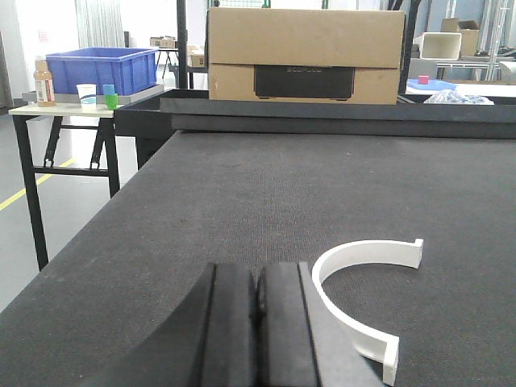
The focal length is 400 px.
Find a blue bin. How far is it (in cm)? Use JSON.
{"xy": [100, 69], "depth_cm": 147.5}
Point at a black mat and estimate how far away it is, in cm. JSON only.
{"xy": [241, 185], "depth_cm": 64.0}
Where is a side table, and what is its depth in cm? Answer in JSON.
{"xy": [56, 110], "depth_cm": 140.3}
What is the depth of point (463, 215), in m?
0.543
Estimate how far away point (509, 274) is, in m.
0.408
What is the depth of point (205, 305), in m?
0.083
